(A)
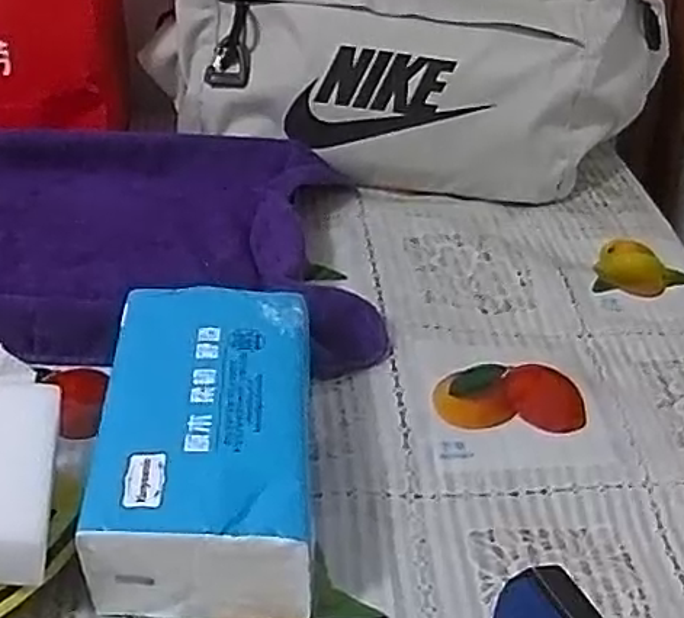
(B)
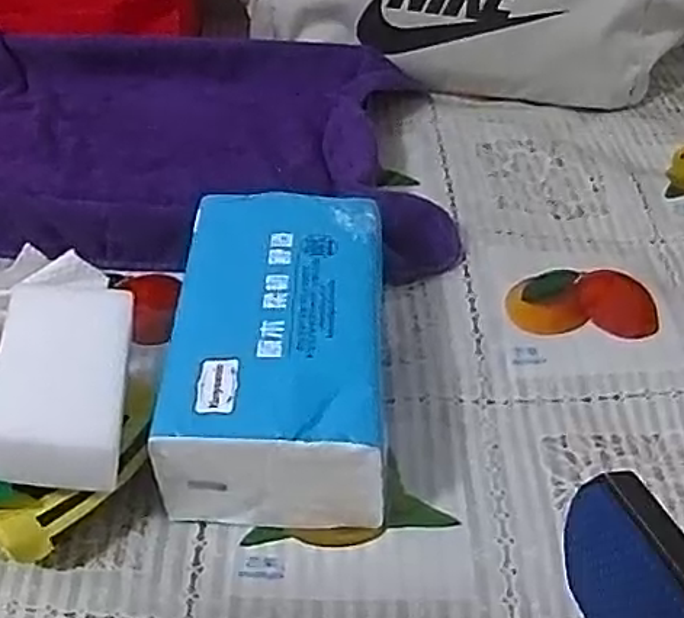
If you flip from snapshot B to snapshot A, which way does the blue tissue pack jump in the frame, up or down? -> down
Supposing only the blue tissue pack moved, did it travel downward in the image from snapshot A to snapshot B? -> no
